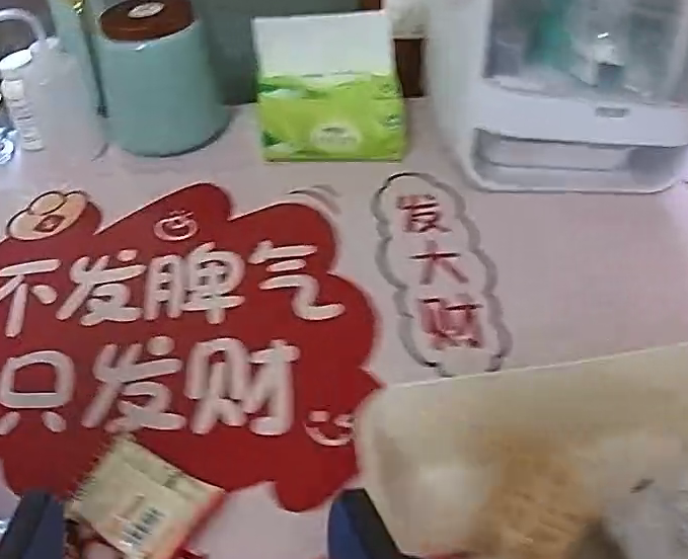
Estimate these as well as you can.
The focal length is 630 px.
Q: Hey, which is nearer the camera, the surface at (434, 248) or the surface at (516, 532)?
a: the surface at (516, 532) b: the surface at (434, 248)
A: a: the surface at (516, 532)
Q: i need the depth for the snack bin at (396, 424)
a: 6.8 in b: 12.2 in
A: b: 12.2 in
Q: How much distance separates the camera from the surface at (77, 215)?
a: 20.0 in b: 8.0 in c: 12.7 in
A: a: 20.0 in
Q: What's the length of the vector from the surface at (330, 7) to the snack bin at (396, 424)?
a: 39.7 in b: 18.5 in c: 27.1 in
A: b: 18.5 in
